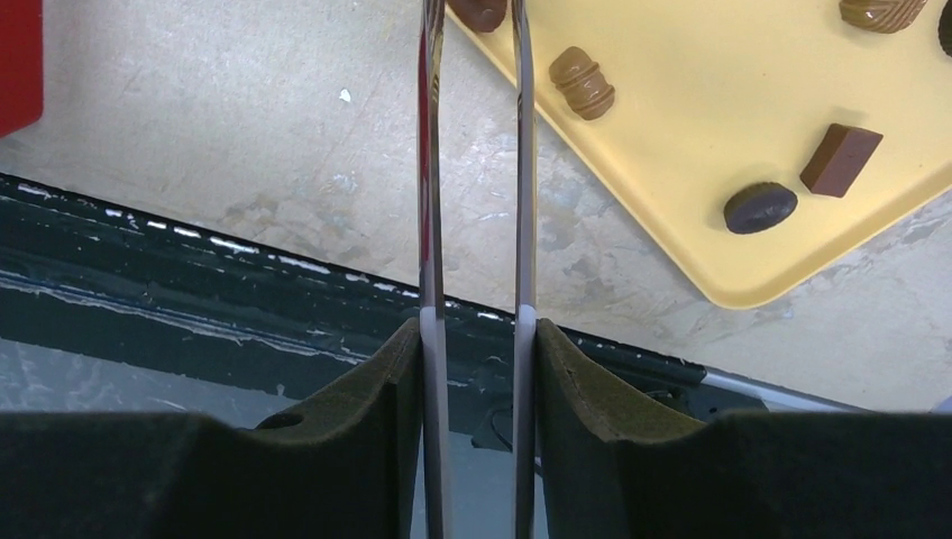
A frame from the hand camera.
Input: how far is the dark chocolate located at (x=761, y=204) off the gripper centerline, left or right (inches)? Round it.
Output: right by 6 inches
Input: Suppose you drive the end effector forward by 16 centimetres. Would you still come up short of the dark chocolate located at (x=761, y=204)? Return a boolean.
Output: false
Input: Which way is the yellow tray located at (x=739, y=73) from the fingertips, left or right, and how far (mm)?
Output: right by 127 millimetres
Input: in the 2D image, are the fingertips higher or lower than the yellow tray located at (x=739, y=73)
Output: lower
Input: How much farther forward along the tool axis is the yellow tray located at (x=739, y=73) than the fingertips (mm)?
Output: 145 millimetres
